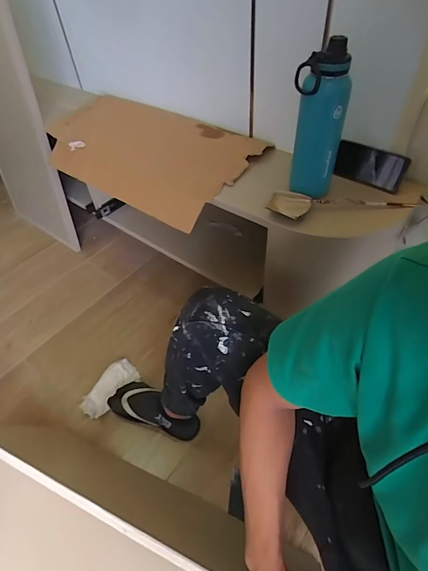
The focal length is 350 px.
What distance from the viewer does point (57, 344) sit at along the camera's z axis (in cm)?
111.8

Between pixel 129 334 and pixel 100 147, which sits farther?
pixel 129 334

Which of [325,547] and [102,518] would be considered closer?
[325,547]

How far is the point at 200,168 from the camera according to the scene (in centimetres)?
87.9

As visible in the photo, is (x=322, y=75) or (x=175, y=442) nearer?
(x=322, y=75)

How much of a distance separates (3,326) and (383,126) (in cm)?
126.5

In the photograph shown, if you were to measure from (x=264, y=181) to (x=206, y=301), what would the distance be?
0.437m

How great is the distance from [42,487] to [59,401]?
44.0 centimetres

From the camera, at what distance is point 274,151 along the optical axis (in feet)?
2.970

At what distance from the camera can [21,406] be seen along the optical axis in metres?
1.019

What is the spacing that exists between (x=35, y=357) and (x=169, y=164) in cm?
72.4

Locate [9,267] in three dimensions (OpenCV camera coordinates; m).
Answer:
(-0.824, -0.072, 1.400)

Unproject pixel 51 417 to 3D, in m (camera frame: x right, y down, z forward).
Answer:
(-0.473, 0.384, 1.017)

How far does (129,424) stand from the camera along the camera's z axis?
3.130ft

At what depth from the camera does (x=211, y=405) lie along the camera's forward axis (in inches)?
38.30

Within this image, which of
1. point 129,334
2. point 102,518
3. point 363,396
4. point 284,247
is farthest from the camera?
point 129,334

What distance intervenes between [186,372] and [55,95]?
1060 millimetres

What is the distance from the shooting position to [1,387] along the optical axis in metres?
1.021

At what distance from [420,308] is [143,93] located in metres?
1.357

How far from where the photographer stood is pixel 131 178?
87.3 cm

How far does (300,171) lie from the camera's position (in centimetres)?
77.6

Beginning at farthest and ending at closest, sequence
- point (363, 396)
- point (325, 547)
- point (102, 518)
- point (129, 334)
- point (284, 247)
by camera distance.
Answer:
1. point (129, 334)
2. point (284, 247)
3. point (102, 518)
4. point (325, 547)
5. point (363, 396)

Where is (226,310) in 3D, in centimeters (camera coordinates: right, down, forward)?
(2.1, 4.0, 55.3)
